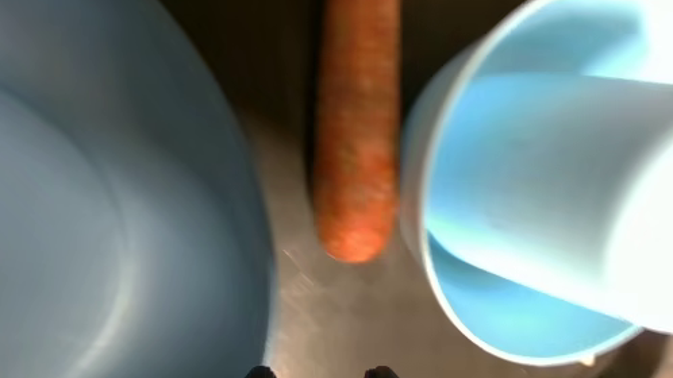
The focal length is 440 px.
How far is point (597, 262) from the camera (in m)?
0.101
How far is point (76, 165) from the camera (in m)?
0.135
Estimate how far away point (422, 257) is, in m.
0.127
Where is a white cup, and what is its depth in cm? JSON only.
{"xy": [588, 193], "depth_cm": 10.1}
